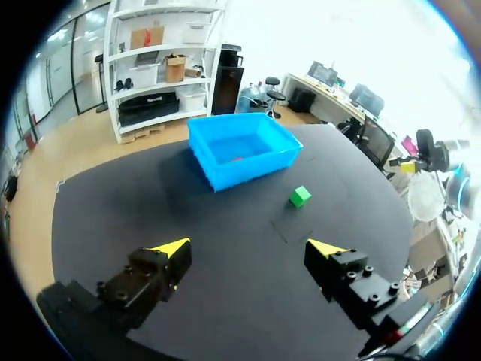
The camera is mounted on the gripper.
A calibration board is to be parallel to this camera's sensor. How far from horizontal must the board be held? 43 degrees
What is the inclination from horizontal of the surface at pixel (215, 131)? 85 degrees
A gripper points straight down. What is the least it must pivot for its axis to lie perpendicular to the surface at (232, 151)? 4 degrees
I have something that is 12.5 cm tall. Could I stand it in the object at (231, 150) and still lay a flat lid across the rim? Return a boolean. False
